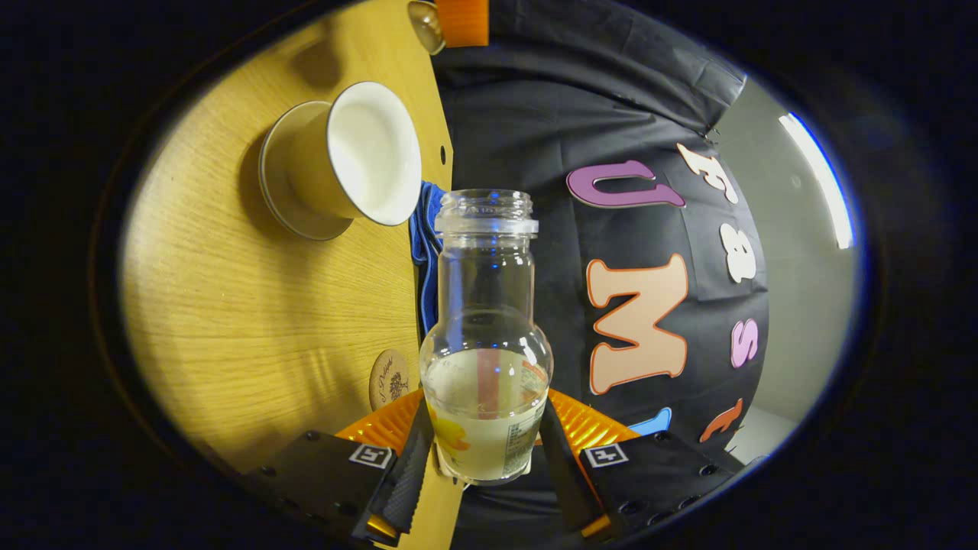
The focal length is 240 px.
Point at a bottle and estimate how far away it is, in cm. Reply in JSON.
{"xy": [487, 360], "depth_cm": 8.9}
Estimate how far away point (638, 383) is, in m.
0.492
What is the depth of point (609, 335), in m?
0.522
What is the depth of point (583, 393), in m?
0.504
